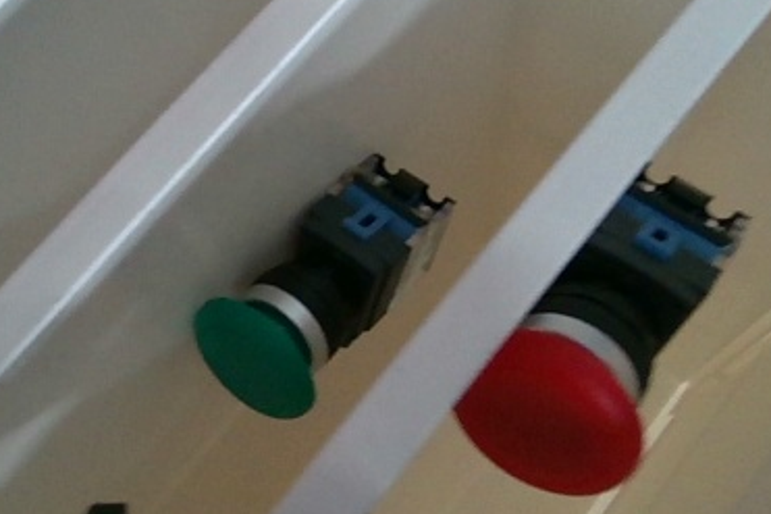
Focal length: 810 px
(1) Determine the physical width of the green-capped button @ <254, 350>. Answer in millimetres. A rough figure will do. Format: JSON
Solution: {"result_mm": 39}
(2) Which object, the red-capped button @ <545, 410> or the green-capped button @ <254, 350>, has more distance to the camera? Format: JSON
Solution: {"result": "green-capped button"}
